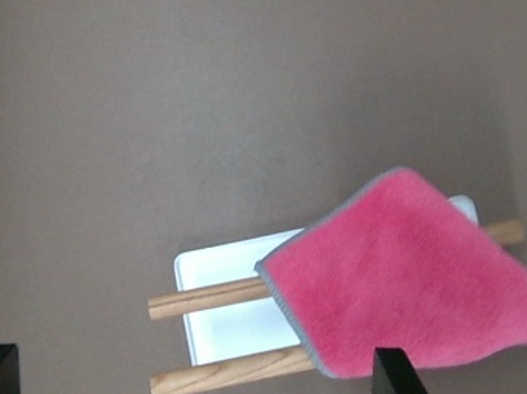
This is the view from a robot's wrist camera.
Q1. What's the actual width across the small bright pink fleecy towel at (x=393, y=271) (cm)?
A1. Around 12.2 cm, I'd say.

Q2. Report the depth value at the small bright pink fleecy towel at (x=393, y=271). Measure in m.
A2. 0.348 m.

